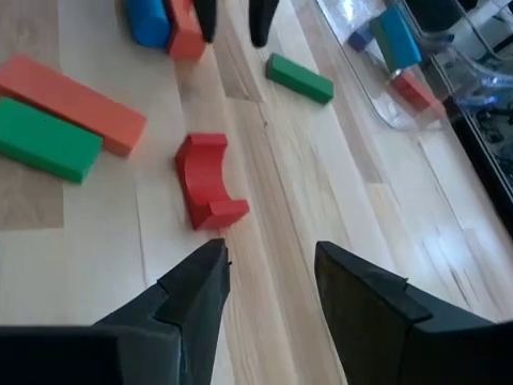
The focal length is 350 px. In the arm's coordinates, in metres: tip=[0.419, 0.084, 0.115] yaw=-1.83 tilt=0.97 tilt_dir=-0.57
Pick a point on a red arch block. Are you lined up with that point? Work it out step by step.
Red arch block: pixel (214, 209)
Going straight down, the gripper lands at: (174, 322)
Offset right in the image ≈ 0.011 m
Offset up in the image ≈ 0.063 m
Image right, in the arm's axes = (cos(yaw), sin(yaw)) = (cos(-1.83), sin(-1.83)) = (-0.256, -0.967)
Image up, in the arm's axes = (-sin(yaw), cos(yaw)) = (0.967, -0.256)
Move = offset right × image right + offset up × image up = 0.011 × (-0.256, -0.967) + 0.063 × (0.967, -0.256) = (0.058, -0.027) m
Target = tip + move = (0.419, 0.084) + (0.058, -0.027) = (0.477, 0.057) m
Distance to move = √(0.058² + (-0.027)²) = 0.064 m
Lined up (within 0.02 m)? 0.064 ≥ 0.02, so no
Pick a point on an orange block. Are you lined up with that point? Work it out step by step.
Orange block: pixel (24, 80)
Going straight down, the gripper lands at: (174, 322)
Offset right in the image ≈ -0.114 m
Offset up in the image ≈ 0.127 m
Image right, in the arm's axes = (cos(yaw), sin(yaw)) = (cos(-1.83), sin(-1.83)) = (-0.256, -0.967)
Image up, in the arm's axes = (-sin(yaw), cos(yaw)) = (0.967, -0.256)
Move = offset right × image right + offset up × image up = -0.114 × (-0.256, -0.967) + 0.127 × (0.967, -0.256) = (0.152, 0.078) m
Target = tip + move = (0.419, 0.084) + (0.152, 0.078) = (0.571, 0.162) m
Distance to move = √(0.152² + 0.078²) = 0.171 m
Lined up (within 0.02 m)? 0.171 ≥ 0.02, so no
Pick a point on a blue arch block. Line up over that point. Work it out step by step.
Blue arch block: pixel (150, 22)
Going straight down, the gripper lands at: (174, 322)
Offset right in the image ≈ -0.051 m
Offset up in the image ≈ 0.212 m
Image right, in the arm's axes = (cos(yaw), sin(yaw)) = (cos(-1.83), sin(-1.83)) = (-0.256, -0.967)
Image up, in the arm's axes = (-sin(yaw), cos(yaw)) = (0.967, -0.256)
Move = offset right × image right + offset up × image up = -0.051 × (-0.256, -0.967) + 0.212 × (0.967, -0.256) = (0.218, -0.005) m
Target = tip + move = (0.419, 0.084) + (0.218, -0.005) = (0.637, 0.079) m
Distance to move = √(0.218² + (-0.005)²) = 0.218 m
Lined up before moving (within 0.02 m)? 0.218 ≥ 0.02, so no
